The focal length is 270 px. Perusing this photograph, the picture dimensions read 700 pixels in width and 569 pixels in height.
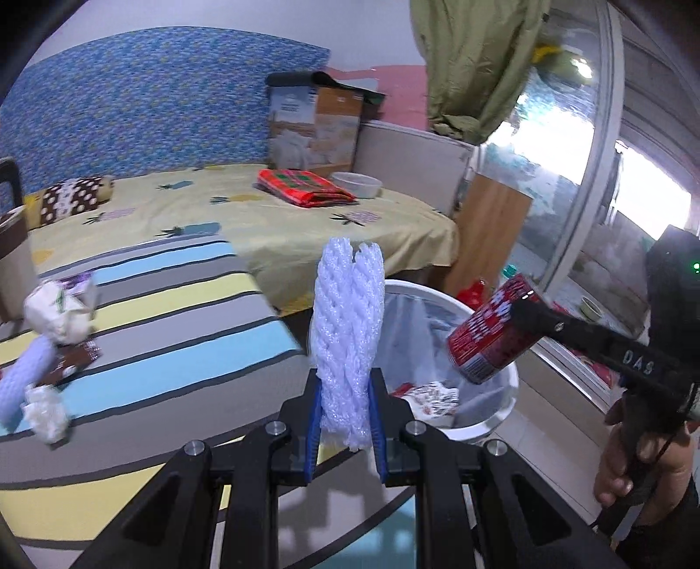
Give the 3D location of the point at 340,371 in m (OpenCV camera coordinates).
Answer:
(-0.003, 0.027, 0.111)

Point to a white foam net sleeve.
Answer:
[343, 327]

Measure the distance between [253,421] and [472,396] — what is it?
0.267 meters

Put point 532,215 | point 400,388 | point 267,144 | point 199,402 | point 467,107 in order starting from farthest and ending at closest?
point 267,144 > point 532,215 > point 467,107 > point 400,388 > point 199,402

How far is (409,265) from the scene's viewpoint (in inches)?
35.35

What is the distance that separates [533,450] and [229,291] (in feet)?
3.358

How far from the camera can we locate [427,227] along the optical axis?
88.7 cm

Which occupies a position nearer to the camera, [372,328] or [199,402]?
[372,328]

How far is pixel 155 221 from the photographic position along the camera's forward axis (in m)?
0.569

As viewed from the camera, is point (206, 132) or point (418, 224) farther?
point (206, 132)

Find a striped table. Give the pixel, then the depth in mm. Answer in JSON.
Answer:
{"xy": [175, 307], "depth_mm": 245}

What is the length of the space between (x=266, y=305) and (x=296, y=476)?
0.766 ft

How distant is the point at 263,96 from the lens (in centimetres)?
105.0

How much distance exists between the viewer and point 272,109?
1070mm

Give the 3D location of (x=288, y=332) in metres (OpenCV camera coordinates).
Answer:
(-0.058, 0.025, 0.257)

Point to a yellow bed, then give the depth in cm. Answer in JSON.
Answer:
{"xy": [263, 219], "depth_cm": 66.6}

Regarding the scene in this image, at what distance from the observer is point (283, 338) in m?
0.246

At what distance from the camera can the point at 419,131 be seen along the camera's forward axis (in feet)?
3.198

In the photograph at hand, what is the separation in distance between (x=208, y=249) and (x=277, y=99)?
45.72 inches

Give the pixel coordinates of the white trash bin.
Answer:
(486,420)

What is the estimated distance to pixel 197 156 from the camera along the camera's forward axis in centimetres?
104.8
